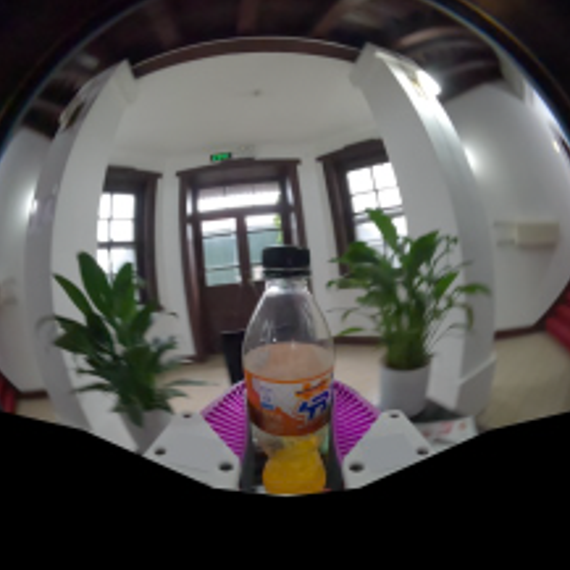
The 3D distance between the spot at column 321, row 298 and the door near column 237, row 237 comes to 164 cm.
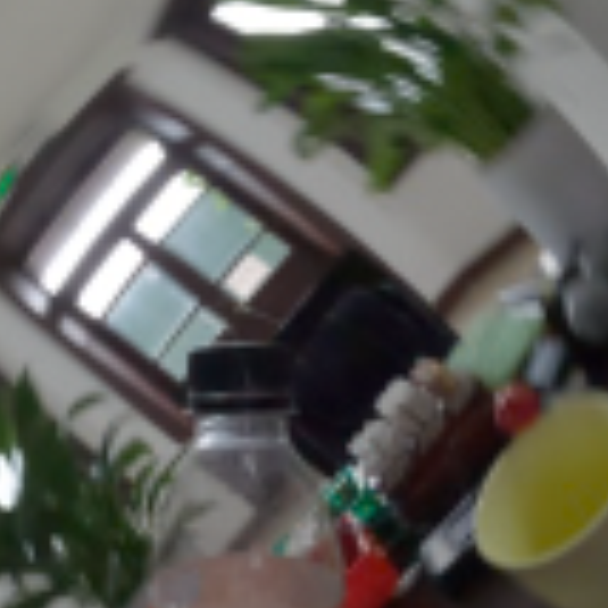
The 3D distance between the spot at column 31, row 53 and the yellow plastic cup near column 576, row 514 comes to 366 cm.
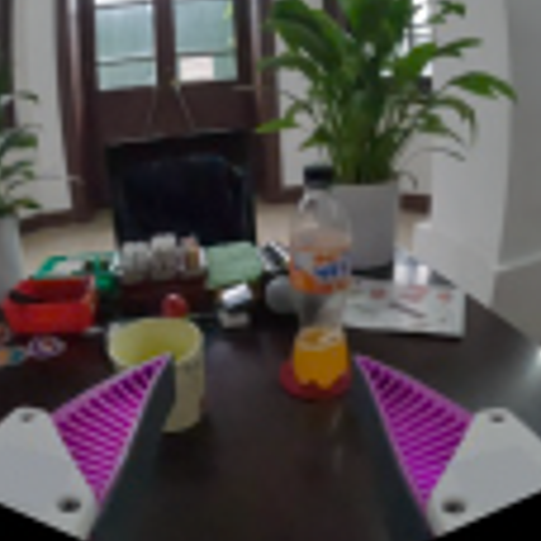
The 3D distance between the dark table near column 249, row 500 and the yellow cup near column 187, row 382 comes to 13 cm.
